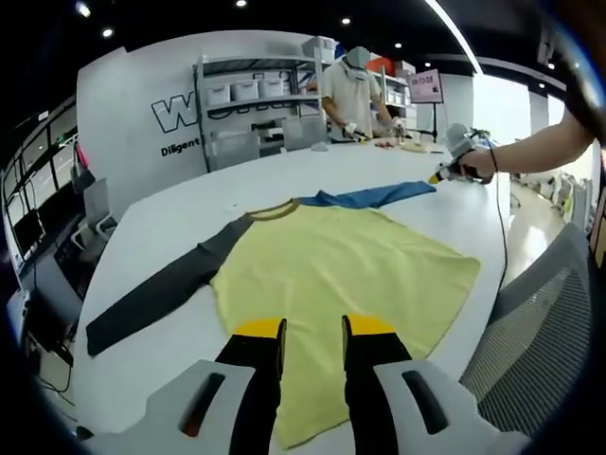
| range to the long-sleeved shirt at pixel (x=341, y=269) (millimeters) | 284 |
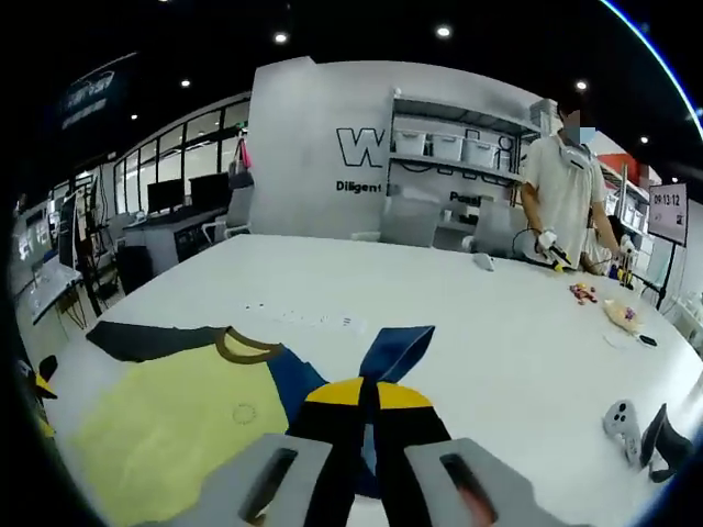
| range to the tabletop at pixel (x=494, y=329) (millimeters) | 438 |
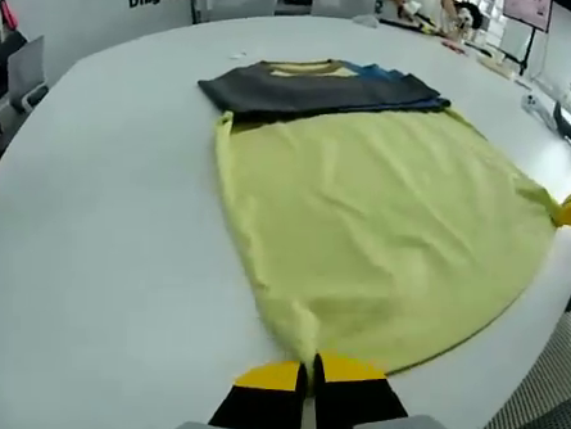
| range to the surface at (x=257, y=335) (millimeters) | 131 |
